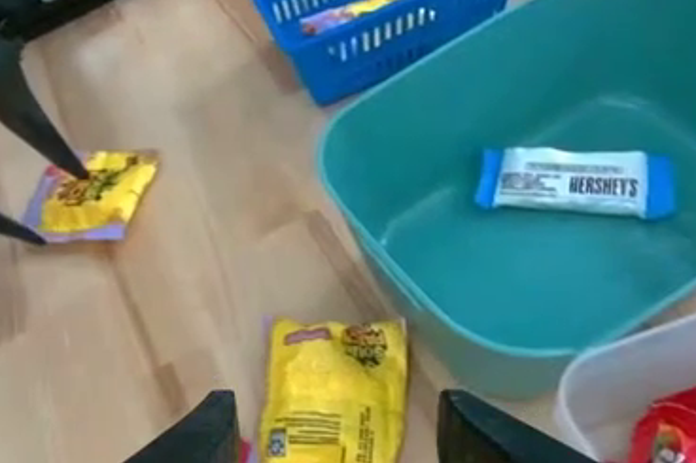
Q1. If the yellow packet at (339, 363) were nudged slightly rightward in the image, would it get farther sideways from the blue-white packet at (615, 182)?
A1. No.

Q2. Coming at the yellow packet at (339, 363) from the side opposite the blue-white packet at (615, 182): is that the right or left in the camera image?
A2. Left.

